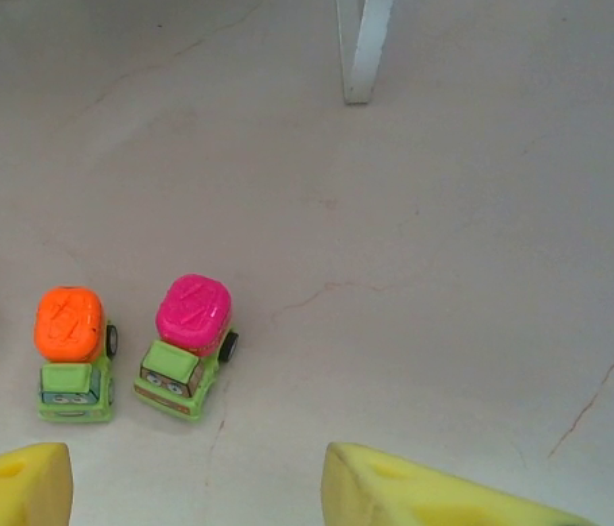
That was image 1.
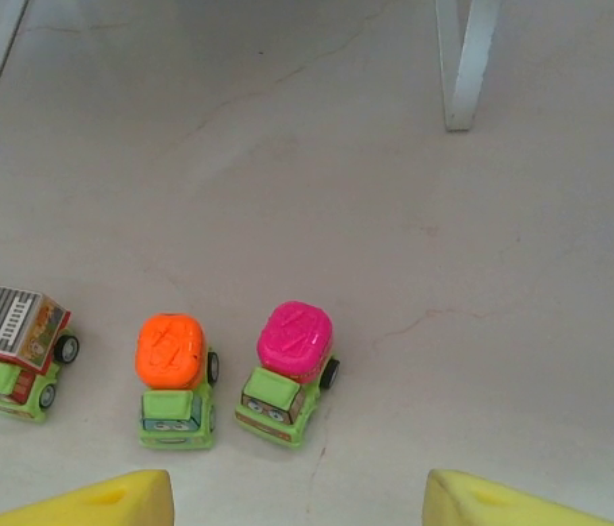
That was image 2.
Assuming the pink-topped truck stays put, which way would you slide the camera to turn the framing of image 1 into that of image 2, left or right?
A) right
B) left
B
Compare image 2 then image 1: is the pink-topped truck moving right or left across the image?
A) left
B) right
A
